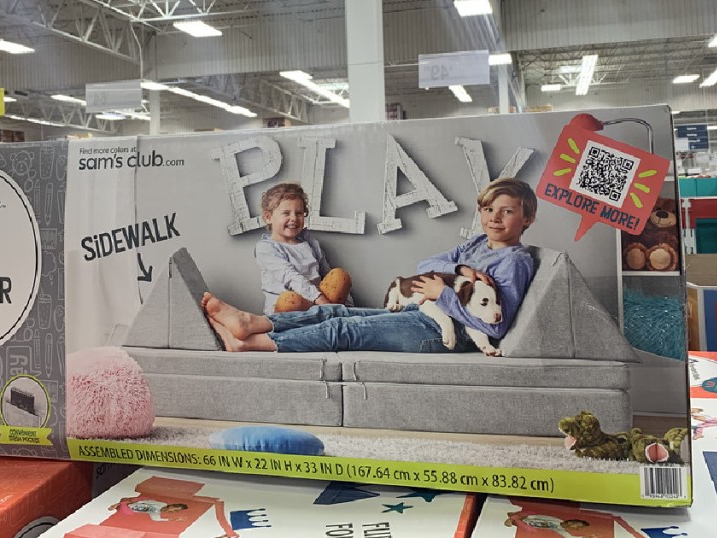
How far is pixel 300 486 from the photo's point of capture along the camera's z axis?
90cm

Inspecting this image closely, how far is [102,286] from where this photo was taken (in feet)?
3.01

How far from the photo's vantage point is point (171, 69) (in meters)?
11.2

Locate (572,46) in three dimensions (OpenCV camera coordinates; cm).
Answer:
(309, -321, 1025)

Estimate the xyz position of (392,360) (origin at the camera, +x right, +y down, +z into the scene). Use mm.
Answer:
(39, 104, 808)

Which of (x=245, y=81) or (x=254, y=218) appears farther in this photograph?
(x=245, y=81)

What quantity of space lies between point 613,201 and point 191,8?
32.8 ft

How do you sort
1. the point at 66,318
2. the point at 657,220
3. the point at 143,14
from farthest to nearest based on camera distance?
the point at 143,14, the point at 66,318, the point at 657,220

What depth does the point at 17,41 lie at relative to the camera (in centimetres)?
1117

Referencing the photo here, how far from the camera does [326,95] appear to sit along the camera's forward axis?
11.5m

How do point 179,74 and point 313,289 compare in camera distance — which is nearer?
point 313,289

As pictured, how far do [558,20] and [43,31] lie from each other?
7603 mm

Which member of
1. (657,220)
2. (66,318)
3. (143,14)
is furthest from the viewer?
(143,14)

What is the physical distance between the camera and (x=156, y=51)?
11.1 metres

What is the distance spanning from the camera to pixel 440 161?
0.78m

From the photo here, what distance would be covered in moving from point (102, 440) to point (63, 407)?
0.24 feet

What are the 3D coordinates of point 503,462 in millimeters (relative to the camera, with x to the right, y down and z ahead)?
(161, 215, 790)

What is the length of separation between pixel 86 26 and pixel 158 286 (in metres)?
11.1

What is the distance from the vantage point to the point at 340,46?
9779 mm

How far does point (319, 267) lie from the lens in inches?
32.3

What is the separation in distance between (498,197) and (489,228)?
3cm

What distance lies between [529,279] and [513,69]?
34.6ft

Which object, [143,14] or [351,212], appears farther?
[143,14]
